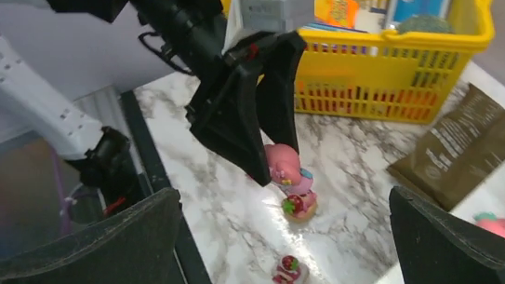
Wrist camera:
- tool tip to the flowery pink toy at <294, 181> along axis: 12.0 centimeters.
